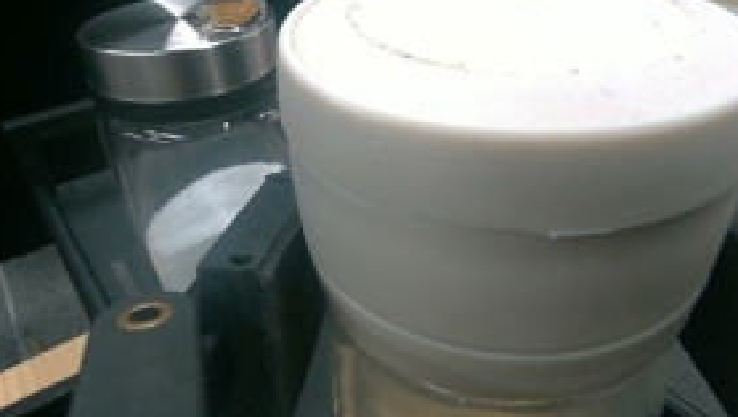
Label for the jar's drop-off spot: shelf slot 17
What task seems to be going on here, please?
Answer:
Possibly handling a lidded container
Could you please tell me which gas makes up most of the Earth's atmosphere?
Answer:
Nitrogen
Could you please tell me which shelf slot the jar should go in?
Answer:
The jar should go in shelf slot 17.
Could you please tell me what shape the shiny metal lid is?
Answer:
The shiny metal lid is round, like a short cylinder.
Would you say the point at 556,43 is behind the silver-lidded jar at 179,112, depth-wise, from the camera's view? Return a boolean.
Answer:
False
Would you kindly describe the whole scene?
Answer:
A large white lid on a clear container fills much of the view, with a glass jar of white contents and a metal lid behind it. Dark gripper-like parts, one with a brass-coloured ring around a hole, are in the lower left, and the surroundings are mostly dark.
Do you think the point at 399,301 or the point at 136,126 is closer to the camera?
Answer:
The point at 399,301.
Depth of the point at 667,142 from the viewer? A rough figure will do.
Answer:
~2 inches.
